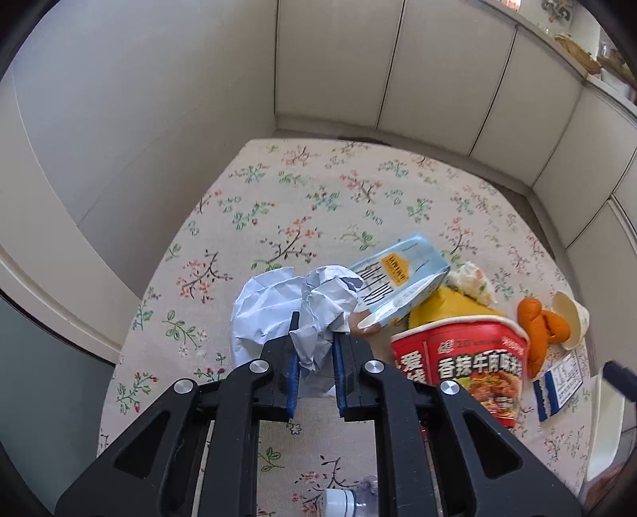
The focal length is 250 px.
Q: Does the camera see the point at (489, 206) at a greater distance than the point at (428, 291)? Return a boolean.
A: True
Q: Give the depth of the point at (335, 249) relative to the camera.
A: Looks like 24.3 centimeters.
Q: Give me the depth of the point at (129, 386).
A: The camera is 14.2 centimeters from the point at (129, 386).
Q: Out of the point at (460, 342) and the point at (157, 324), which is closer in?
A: The point at (460, 342), it seems.
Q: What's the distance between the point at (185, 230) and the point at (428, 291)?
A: I get 25.7 centimeters.
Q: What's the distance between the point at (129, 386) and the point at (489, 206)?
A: Roughly 50.9 centimeters.
